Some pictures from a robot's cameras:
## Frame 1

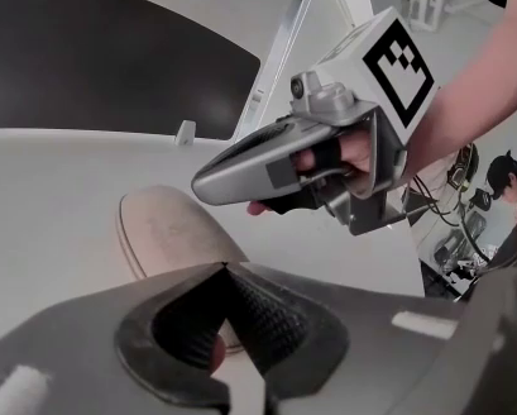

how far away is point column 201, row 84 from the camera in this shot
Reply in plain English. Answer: Seen from the camera, point column 201, row 84 lies at a depth of 33.8 cm.
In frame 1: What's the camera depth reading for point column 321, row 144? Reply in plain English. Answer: Along the camera's viewing axis, point column 321, row 144 is 11.5 cm out.
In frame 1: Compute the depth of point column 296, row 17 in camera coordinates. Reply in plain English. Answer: The picture puts point column 296, row 17 at a depth of 67.7 cm.
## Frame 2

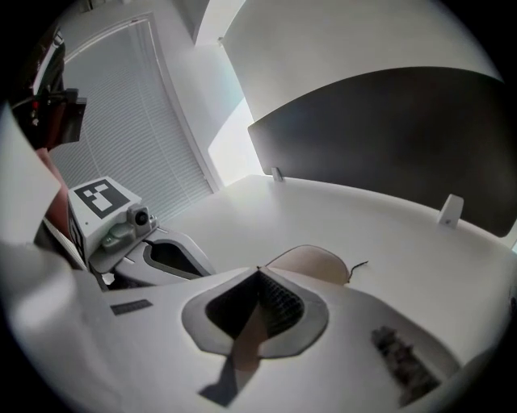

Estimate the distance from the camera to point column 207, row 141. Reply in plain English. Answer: Point column 207, row 141 appears at a camera distance of 64.6 cm.
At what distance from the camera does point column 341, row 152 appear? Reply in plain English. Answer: Along the camera's viewing axis, point column 341, row 152 is 24.0 cm out.
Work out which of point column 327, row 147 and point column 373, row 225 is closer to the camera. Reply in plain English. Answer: Of point column 327, row 147 and point column 373, row 225, the lower depth value goes to point column 373, row 225.
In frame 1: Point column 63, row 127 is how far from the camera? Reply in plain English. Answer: Point column 63, row 127 lies at roughly 19.9 cm from the camera.
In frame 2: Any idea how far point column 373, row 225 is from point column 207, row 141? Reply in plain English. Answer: The direct distance between point column 373, row 225 and point column 207, row 141 works out to 81.6 cm.
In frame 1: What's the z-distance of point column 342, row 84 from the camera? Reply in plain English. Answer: The depth of point column 342, row 84 is 10.7 cm.
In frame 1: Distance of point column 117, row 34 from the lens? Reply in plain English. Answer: From the lens, point column 117, row 34 is about 16.7 cm away.
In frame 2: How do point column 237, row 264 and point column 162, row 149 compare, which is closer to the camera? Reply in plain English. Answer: Of point column 237, row 264 and point column 162, row 149, the camera is closer to point column 237, row 264.
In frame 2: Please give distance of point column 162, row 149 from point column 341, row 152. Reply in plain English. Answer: A string stretched from point column 162, row 149 to point column 341, row 152 would measure 83.5 cm.
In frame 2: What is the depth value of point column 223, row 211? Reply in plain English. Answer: From the lens, point column 223, row 211 is about 45.9 cm away.
